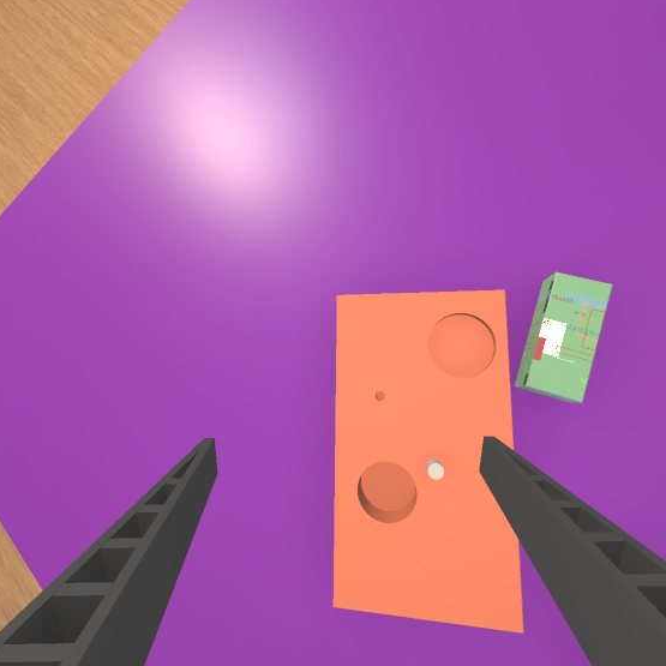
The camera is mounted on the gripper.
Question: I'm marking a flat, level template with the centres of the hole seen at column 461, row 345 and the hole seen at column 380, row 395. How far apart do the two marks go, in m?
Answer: 0.050

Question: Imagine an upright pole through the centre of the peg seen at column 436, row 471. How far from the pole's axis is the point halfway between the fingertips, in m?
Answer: 0.039

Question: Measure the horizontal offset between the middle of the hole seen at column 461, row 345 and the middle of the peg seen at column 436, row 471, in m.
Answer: 0.064

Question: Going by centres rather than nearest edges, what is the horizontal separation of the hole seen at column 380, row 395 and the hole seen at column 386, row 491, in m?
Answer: 0.049

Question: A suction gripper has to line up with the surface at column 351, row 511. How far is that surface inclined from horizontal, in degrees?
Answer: 0

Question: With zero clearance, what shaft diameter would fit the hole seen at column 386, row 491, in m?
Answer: 0.030

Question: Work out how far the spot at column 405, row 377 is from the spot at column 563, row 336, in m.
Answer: 0.085

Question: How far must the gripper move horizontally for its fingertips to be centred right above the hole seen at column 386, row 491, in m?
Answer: 0.030

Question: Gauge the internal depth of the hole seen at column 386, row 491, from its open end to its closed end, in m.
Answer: 0.017

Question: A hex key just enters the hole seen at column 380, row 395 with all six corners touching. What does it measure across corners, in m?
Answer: 0.005

